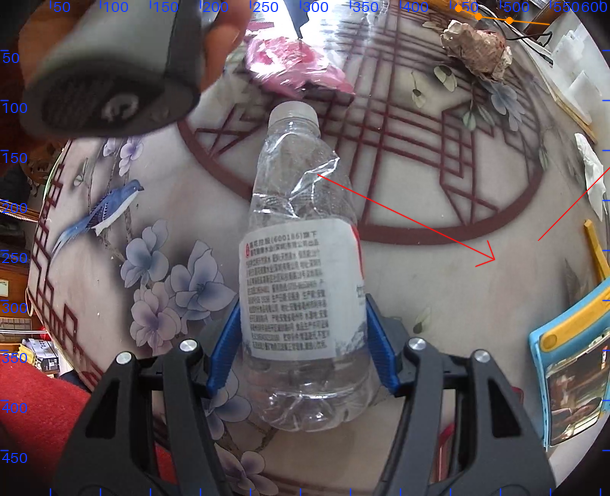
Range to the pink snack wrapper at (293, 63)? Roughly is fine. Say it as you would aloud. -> one hundred forty-four millimetres
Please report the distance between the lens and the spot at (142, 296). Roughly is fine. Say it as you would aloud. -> one hundred forty-seven millimetres
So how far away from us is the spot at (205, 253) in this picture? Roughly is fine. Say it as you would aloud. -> one hundred forty-seven millimetres
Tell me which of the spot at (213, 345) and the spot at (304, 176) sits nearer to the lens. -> the spot at (213, 345)
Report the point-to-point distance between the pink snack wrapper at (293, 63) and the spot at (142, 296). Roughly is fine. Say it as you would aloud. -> two hundred fifteen millimetres
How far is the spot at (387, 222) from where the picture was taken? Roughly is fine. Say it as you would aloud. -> one hundred thirty-nine millimetres
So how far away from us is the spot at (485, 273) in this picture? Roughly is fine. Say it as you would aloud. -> one hundred twenty-five millimetres
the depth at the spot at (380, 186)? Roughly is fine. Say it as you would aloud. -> one hundred forty-three millimetres
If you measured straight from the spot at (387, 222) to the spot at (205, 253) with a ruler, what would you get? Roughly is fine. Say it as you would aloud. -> one hundred nineteen millimetres
